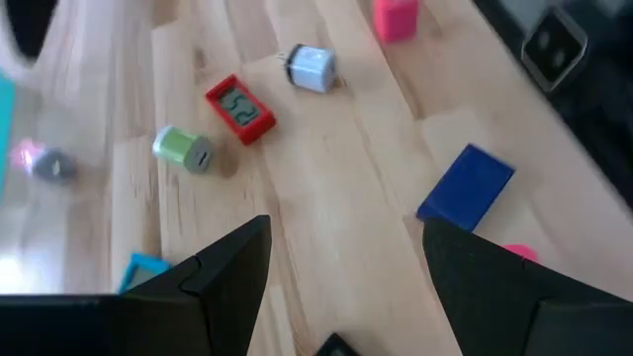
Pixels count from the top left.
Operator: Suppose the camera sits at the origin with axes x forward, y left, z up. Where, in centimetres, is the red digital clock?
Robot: [27.7, 6.1, 5.5]
